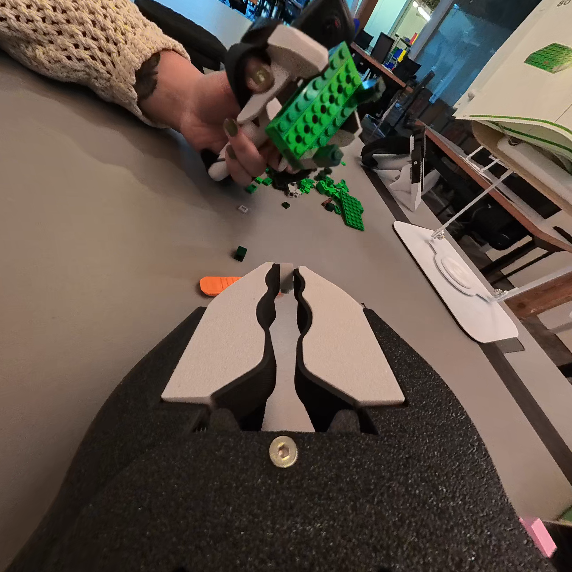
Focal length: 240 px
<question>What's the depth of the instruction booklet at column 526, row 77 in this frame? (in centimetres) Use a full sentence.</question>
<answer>From where the picture was taken, the instruction booklet at column 526, row 77 is about 25.8 cm away.</answer>
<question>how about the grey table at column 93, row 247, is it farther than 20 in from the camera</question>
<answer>no</answer>
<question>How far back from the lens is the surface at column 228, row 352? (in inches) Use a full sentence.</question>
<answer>The surface at column 228, row 352 has a depth from the camera of 3.0 in.</answer>
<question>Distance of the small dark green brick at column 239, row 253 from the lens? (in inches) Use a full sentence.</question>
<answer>Along the camera's viewing axis, the small dark green brick at column 239, row 253 is 8.0 in out.</answer>
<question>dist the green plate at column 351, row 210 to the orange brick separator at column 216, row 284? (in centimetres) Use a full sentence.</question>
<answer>Measured in 3D, the distance from the green plate at column 351, row 210 to the orange brick separator at column 216, row 284 is 25.1 cm.</answer>
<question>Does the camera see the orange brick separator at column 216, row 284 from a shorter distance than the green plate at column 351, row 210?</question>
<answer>yes</answer>
